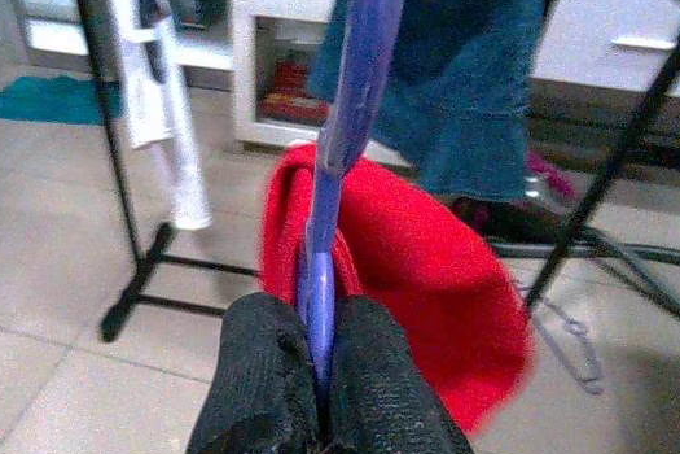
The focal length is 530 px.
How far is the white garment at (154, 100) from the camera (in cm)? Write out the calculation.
Actual size: about 8.6 cm
Edges: (124, 106), (187, 94)
Size in the image = sqrt((187 - 124)^2 + (106 - 94)^2) = 64 px
Distance from the camera = focal length * actual size / size in the image = 530 * 8.6 / 64 = 71.2 cm
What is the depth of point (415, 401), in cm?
6.2
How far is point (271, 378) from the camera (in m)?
0.065
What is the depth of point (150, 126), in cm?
71.4
